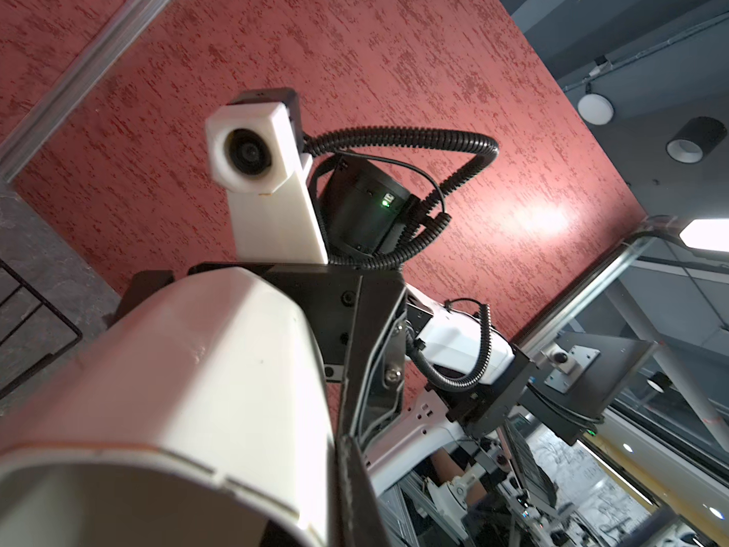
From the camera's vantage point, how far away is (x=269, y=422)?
2.62 inches

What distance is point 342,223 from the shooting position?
0.23m

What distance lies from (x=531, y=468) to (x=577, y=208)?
1.812 ft

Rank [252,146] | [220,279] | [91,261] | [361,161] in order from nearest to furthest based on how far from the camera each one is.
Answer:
[220,279] < [252,146] < [361,161] < [91,261]

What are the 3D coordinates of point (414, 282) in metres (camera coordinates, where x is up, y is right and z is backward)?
(-0.018, 0.107, -0.792)

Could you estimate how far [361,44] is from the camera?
0.69 m

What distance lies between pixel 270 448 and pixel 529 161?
0.86 metres

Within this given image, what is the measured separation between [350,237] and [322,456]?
6.71 inches

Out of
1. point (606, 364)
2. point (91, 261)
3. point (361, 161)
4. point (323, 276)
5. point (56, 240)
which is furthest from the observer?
point (606, 364)

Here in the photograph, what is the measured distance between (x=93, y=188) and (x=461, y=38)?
80.9 cm

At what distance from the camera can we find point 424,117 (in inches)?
28.91

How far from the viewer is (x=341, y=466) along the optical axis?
0.270ft

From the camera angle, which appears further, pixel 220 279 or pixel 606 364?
pixel 606 364

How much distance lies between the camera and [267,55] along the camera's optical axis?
2.158 ft

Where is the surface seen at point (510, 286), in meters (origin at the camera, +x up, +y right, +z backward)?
(-0.027, 0.328, -0.834)

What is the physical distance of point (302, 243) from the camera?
0.17 m

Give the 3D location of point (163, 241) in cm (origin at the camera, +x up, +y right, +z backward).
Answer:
(6.4, -42.7, -68.0)

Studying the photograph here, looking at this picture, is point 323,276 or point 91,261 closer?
point 323,276

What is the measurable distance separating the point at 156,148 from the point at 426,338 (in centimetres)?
64.5

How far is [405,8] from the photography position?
691 mm

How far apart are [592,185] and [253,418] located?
3.100 ft

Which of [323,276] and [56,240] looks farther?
[56,240]

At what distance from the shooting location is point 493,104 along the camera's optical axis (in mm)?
755
